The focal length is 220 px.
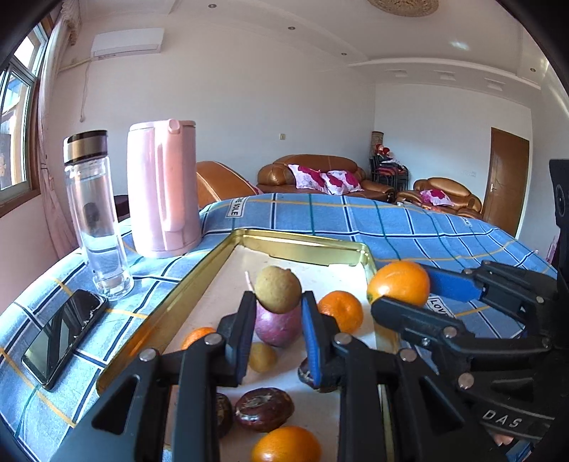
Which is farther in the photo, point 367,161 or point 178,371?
point 367,161

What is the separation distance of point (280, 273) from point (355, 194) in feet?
9.455

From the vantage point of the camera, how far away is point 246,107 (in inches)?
90.76

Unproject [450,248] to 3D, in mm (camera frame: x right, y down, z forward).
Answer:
(395, 12, 384)

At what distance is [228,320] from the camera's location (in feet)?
0.307

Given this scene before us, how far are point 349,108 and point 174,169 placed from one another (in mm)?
4153

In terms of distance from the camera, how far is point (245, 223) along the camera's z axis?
0.418m

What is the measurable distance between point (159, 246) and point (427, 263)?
483mm

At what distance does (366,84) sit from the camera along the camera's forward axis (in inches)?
131.98

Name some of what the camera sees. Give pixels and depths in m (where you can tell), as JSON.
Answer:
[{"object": "purple passion fruit", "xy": [277, 329], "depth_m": 0.163}, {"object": "small tan longan", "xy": [277, 289], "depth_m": 0.111}, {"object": "pink kettle", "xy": [164, 188], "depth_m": 0.277}, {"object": "black phone", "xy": [64, 337]}, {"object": "gold metal tray", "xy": [302, 246], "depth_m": 0.315}, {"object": "clear glass bottle", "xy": [94, 213]}]

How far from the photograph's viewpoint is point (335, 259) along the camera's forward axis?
0.310 meters

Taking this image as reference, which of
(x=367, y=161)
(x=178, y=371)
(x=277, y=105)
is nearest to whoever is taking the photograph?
(x=178, y=371)

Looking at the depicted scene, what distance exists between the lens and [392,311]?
0.099 m

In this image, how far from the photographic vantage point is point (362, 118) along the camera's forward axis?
3.607 metres

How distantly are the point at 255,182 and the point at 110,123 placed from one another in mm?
1973

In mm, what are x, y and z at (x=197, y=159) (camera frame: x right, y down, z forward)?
(-914, -946, 2222)

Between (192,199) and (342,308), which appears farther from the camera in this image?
(192,199)

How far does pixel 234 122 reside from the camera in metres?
2.301
